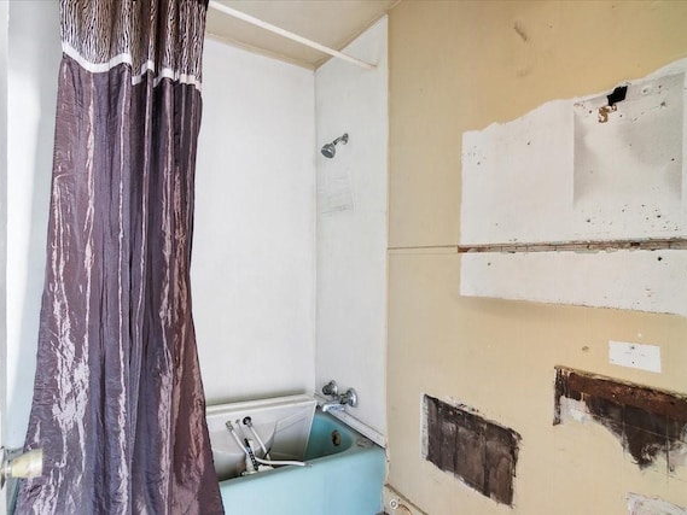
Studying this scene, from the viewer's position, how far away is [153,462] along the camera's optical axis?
1218 mm

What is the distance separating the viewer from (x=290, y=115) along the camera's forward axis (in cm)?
215

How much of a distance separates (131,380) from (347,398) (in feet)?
3.24

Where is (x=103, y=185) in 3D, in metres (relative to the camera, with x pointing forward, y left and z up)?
(1.20, 0.76, 0.23)

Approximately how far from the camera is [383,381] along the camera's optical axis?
5.41 feet

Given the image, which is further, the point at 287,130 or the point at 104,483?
the point at 287,130

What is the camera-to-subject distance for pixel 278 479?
1.38 meters

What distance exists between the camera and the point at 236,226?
2009mm

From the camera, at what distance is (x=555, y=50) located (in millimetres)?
1037

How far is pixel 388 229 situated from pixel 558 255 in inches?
29.2

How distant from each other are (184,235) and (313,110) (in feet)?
4.06

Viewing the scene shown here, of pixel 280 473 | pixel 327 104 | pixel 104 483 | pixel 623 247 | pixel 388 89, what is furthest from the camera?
pixel 327 104

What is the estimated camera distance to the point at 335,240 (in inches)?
79.7

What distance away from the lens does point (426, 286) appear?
144 centimetres

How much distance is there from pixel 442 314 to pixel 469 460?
487 millimetres

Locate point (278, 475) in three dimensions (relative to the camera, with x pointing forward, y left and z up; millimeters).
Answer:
(1386, 240, -804)

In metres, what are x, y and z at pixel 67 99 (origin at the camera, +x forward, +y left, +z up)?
(1.16, 0.86, 0.49)

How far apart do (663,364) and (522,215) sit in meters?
0.49

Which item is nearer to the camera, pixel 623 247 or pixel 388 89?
pixel 623 247

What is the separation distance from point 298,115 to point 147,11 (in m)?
0.97

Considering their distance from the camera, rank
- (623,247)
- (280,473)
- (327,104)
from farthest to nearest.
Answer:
(327,104) → (280,473) → (623,247)

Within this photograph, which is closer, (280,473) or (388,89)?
(280,473)

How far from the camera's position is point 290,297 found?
2.14 metres
